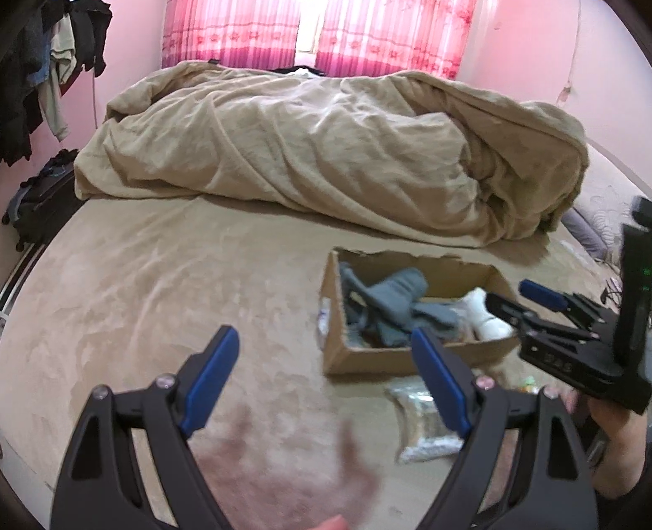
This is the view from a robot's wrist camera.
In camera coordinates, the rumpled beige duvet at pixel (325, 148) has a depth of 37 cm.
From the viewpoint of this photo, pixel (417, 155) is 37 cm away.
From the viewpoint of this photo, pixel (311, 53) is 188 cm away.
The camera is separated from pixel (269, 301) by 30 cm.
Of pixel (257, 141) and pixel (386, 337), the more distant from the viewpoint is pixel (257, 141).
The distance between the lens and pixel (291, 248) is 37 cm.
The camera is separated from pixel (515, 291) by 40 cm.
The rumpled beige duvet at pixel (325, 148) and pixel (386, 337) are 29 cm apart.
